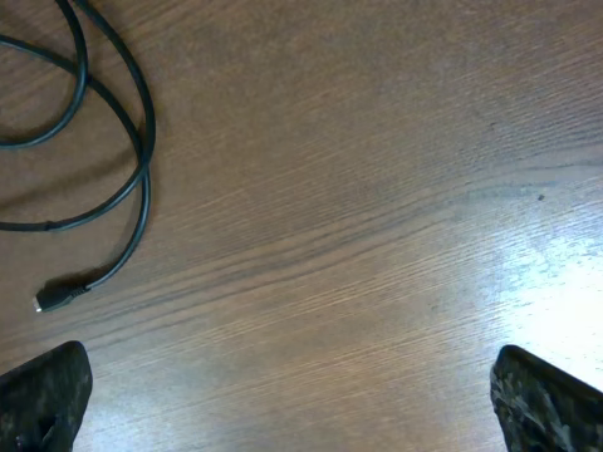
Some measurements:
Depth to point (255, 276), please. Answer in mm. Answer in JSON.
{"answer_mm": 278}
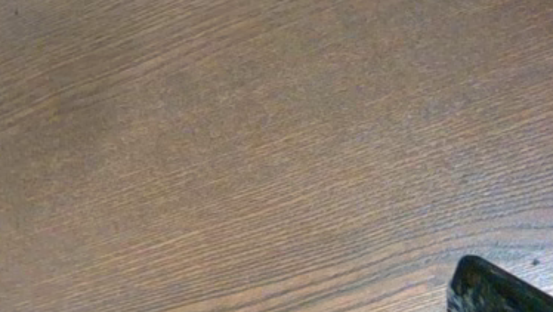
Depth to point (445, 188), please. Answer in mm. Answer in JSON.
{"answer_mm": 287}
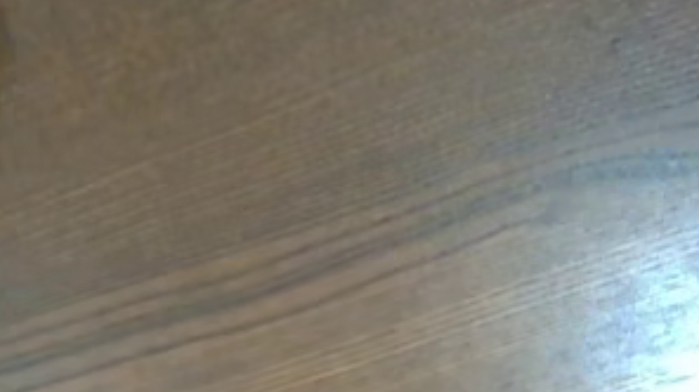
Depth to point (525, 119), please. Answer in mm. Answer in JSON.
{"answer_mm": 262}
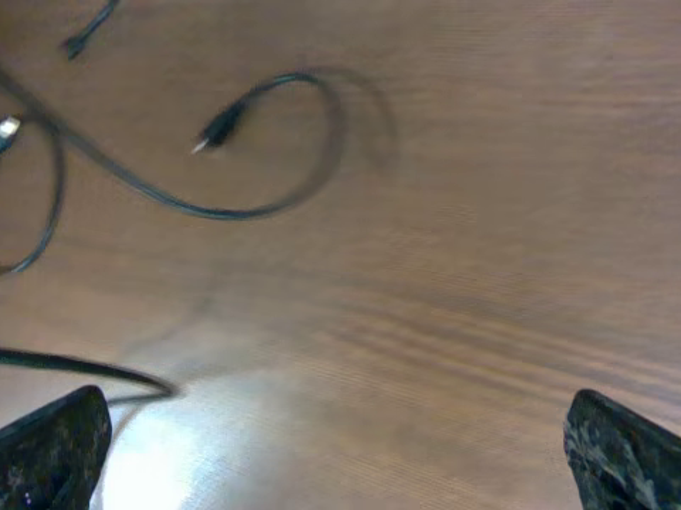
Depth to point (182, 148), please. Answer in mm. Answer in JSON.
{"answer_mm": 397}
